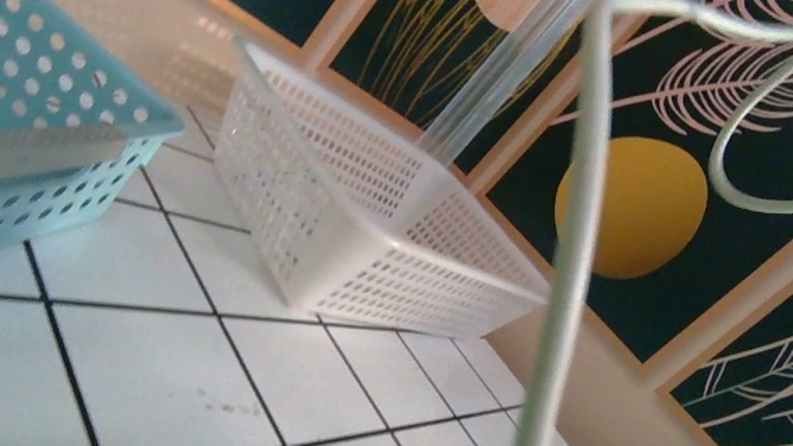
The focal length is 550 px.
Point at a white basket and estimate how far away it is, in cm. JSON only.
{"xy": [367, 234], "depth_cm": 33.9}
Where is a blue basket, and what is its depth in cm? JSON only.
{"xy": [36, 162], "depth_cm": 20.9}
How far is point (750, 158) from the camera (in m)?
0.60
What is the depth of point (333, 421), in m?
0.35
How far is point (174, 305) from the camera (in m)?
0.33
